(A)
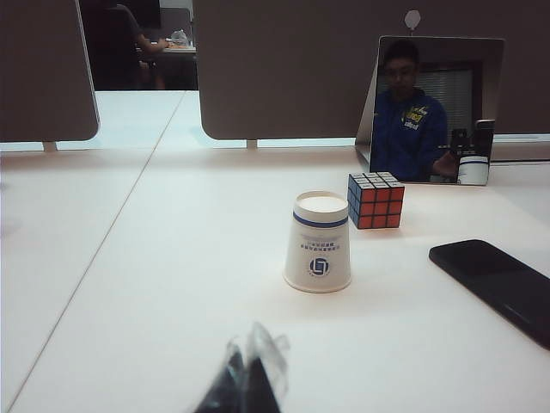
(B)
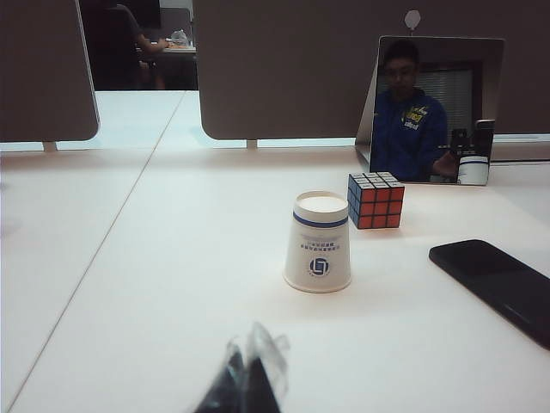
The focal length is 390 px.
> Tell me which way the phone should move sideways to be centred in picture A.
left
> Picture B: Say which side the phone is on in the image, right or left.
right
